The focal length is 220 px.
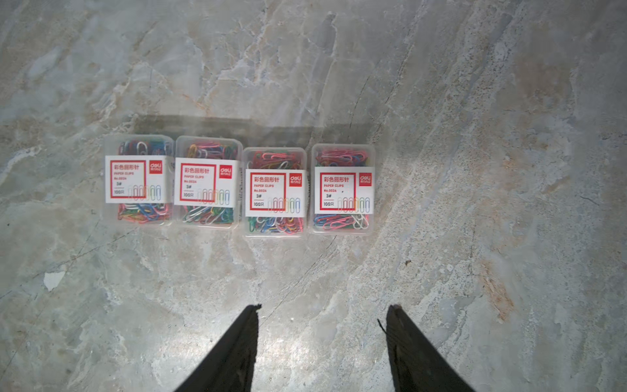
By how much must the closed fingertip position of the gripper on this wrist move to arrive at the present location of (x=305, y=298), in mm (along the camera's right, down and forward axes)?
(-12, 38, 107)

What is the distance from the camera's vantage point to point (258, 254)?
0.661 feet

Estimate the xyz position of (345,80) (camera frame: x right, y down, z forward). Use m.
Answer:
(0.025, -0.096, 0.200)

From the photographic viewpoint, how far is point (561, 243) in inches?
7.97

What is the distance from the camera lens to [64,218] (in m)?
0.199

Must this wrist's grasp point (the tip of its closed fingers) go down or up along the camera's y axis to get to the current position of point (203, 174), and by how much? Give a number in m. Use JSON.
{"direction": "up", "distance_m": 0.065}

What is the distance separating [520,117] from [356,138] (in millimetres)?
151

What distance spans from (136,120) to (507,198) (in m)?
0.345

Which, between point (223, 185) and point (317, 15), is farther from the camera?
point (317, 15)

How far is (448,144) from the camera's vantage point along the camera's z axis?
0.660 ft

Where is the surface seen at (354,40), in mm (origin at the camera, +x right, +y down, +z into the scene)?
(33, -130, 200)

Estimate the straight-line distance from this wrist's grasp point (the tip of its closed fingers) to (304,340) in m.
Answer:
0.131

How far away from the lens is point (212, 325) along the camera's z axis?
0.201 meters

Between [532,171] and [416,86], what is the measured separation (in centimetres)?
12.9

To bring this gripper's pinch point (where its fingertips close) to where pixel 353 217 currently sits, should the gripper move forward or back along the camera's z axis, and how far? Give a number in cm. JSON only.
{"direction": "forward", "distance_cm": 8.2}

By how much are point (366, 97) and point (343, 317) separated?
0.188 m

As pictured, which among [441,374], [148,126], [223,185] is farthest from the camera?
[148,126]

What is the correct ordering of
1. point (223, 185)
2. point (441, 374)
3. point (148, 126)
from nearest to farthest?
point (441, 374) → point (223, 185) → point (148, 126)

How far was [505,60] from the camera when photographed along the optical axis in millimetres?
200

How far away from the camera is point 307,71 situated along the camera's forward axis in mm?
200

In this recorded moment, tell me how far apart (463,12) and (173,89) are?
0.889 feet

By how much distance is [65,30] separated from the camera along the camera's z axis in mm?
197

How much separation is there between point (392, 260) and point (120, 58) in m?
0.299

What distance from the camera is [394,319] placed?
3.59 inches

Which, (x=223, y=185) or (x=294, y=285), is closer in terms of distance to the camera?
(x=223, y=185)

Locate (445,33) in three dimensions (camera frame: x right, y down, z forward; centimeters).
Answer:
(11.5, -13.6, 20.0)
